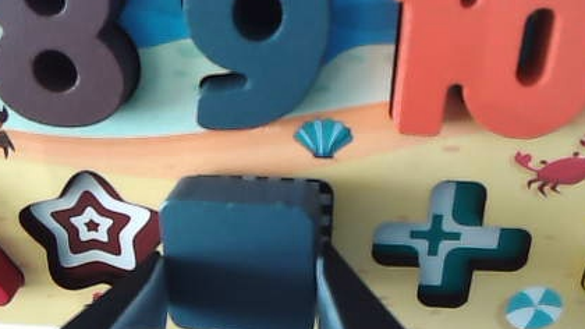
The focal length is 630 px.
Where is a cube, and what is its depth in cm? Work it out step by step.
Pixel: (244, 258)
Endpoints: (164, 251), (318, 260)
Span in pixels = sqrt((318 - 164)^2 + (260 - 251)^2) = 154 px
Actual span: about 3.0 cm
Depth = focal length * actual span / span in pixels = 630 * 3.0 / 154 = 12.3 cm
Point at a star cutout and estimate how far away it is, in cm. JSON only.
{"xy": [91, 226], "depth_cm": 15.4}
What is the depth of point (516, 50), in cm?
11.7
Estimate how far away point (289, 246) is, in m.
0.118
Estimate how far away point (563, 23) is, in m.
0.114
